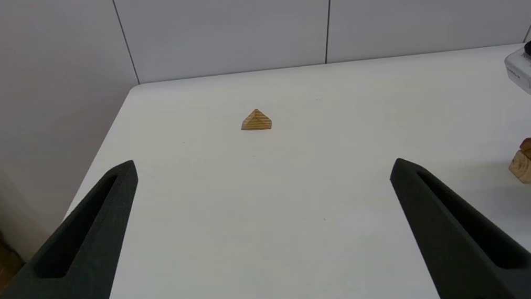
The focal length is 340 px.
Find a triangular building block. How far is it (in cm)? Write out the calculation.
Location: (256, 121)
Opposite edges: (244, 119), (270, 119)
Size in the image = 270 - 244 = 26 px
Real size ≈ 4.1 cm
Distance from the camera = focal length · real size / size in the image = 340 · 4.1 / 26 = 53.6 cm
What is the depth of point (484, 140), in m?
0.47
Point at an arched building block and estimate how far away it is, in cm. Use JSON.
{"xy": [524, 169], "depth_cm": 38.5}
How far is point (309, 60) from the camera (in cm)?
70.3
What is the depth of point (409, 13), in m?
0.64
